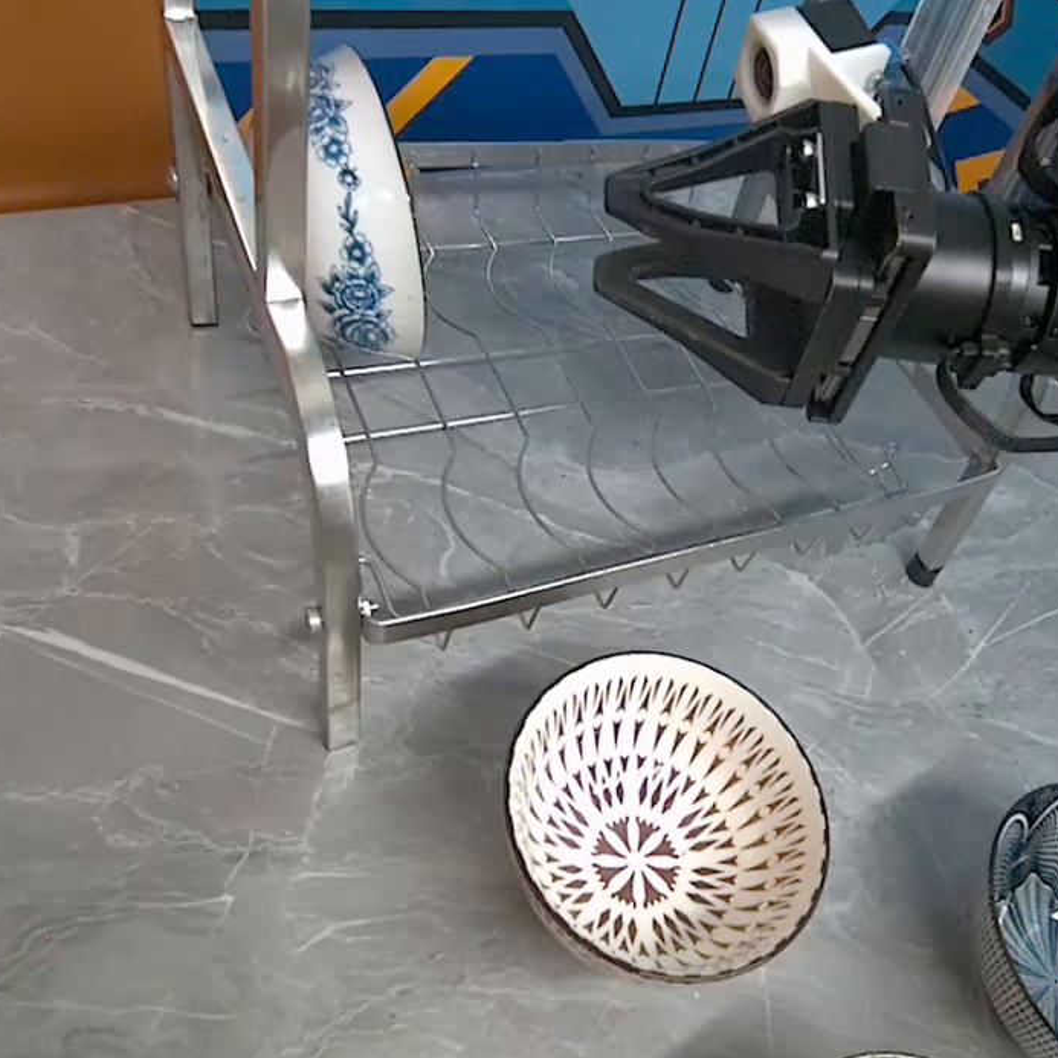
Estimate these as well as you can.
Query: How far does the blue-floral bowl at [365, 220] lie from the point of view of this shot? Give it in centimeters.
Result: Approx. 39.1 centimeters
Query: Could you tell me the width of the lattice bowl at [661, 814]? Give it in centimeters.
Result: Approx. 11.0 centimeters
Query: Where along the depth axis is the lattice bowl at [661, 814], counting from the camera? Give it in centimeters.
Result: Approx. 39.3 centimeters
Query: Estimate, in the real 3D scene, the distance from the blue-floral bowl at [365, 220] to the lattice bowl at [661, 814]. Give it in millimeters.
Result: Approx. 240 millimeters
